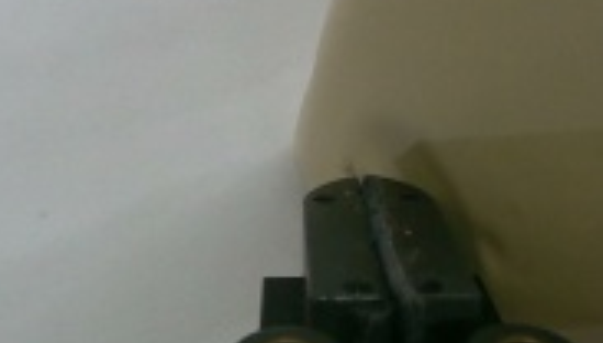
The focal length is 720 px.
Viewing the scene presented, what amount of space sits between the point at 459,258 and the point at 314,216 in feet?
0.083

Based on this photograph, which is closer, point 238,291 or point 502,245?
point 502,245

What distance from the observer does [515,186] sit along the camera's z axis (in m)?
0.089

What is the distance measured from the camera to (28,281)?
5.30 inches

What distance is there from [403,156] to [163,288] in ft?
0.184

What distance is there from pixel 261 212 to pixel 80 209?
0.037m

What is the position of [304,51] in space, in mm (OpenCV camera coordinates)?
(1, -29, 174)

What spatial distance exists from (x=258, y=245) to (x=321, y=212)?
44 millimetres

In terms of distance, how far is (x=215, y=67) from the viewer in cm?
16.7

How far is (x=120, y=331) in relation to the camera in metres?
0.133

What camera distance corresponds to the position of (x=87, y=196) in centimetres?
14.6

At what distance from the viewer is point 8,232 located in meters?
0.139

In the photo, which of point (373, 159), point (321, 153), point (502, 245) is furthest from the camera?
point (321, 153)

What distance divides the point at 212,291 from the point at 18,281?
0.037m

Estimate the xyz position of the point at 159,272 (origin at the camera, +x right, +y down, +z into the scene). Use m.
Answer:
(-0.028, 0.020, 0.140)

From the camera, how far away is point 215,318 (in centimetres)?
13.7

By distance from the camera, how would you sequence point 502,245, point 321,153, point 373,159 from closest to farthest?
point 502,245, point 373,159, point 321,153

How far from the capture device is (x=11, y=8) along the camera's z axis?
0.166 metres

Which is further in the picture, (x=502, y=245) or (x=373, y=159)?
(x=373, y=159)

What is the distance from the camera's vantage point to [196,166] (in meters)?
0.153

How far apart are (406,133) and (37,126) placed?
84 mm

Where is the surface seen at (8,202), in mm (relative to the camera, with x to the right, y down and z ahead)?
(-58, 6, 142)

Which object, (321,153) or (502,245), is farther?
(321,153)
